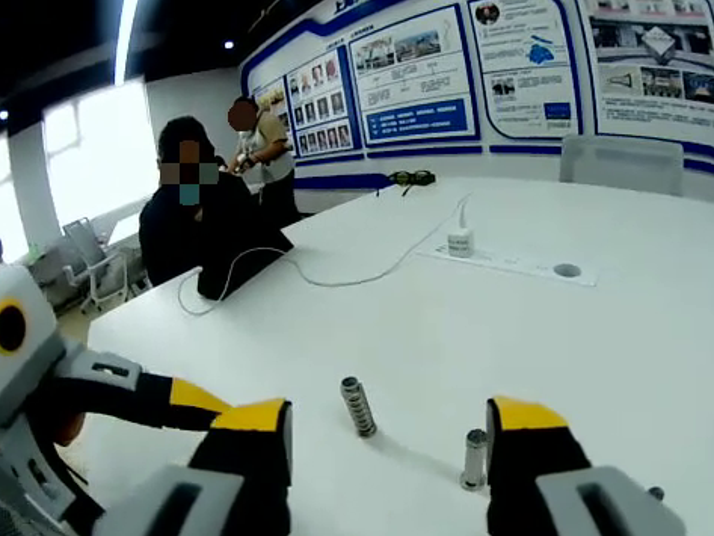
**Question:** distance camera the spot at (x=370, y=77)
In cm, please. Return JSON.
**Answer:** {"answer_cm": 245.6}

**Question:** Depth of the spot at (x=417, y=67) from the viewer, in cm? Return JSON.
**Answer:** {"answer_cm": 209.4}

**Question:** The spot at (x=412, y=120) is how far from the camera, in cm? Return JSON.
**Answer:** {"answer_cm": 236.1}

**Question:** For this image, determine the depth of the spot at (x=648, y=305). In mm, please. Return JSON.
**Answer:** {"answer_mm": 249}

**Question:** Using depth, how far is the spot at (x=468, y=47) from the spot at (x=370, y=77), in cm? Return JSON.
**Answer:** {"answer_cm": 99.5}

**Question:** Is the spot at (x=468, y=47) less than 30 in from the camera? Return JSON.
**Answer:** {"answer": false}

